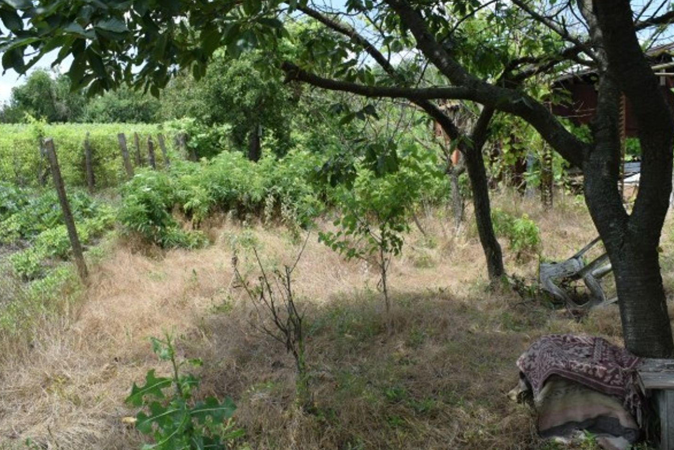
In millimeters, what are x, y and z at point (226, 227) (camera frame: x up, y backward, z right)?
(-37, -9434, -1728)

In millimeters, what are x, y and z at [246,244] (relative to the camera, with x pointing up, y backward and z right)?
(-273, -8392, -1252)

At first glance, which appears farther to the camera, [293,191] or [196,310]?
[293,191]

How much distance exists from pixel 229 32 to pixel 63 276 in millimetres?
4810

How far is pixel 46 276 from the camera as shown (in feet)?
22.1

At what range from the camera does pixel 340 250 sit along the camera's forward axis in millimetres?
6423

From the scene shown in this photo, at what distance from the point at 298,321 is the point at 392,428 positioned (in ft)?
3.58

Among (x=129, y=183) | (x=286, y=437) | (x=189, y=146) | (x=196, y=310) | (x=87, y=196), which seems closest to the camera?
(x=286, y=437)

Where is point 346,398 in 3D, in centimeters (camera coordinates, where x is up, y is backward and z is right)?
(-109, -379, 6)

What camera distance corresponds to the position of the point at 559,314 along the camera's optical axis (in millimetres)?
5647

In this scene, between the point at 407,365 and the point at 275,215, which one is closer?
the point at 407,365

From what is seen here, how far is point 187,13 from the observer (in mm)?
3128

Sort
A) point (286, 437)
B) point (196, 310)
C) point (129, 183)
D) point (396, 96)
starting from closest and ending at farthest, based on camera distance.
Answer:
point (286, 437)
point (396, 96)
point (196, 310)
point (129, 183)

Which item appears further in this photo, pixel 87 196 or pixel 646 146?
pixel 87 196

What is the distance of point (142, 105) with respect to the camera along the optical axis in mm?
47415

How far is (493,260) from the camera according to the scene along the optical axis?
6570 millimetres

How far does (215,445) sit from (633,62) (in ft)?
9.34

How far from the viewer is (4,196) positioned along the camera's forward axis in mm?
10482

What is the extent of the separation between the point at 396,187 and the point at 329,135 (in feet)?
9.41

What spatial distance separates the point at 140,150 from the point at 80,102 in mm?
37367

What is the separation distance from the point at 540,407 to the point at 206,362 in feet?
8.24

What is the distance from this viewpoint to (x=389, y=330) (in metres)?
5.21

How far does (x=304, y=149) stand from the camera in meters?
14.3
